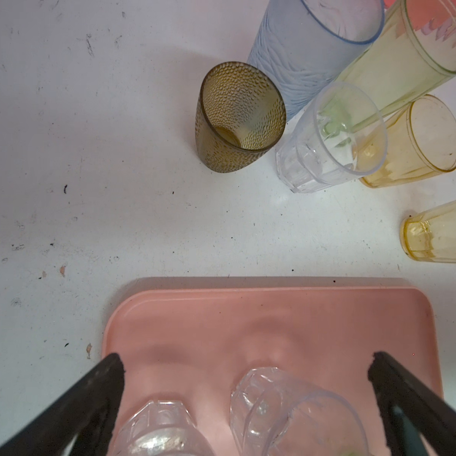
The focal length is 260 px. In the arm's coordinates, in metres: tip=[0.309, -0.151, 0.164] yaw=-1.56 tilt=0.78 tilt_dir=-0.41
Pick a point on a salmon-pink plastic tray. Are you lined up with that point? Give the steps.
Salmon-pink plastic tray: pixel (187, 339)
Where the gripper would land if lowered vertically: (181, 323)
Offset right in the image ≈ 0.007 m
Offset up in the image ≈ -0.014 m
Image right, in the arm's axes = (cos(yaw), sin(yaw)) = (cos(-1.56), sin(-1.56)) = (0.011, -1.000)
Image up, in the arm's axes = (-sin(yaw), cos(yaw)) = (1.000, 0.011)
Move = offset right × image right + offset up × image up = 0.007 × (0.011, -1.000) + (-0.014) × (1.000, 0.011) = (-0.014, -0.007) m
New position = tip + move = (0.309, -0.151) + (-0.014, -0.007) = (0.295, -0.158) m
Length of the move = √((-0.014)² + (-0.007)²) = 0.016 m
Lined up (within 0.02 m)? 0.016 < 0.02, so yes
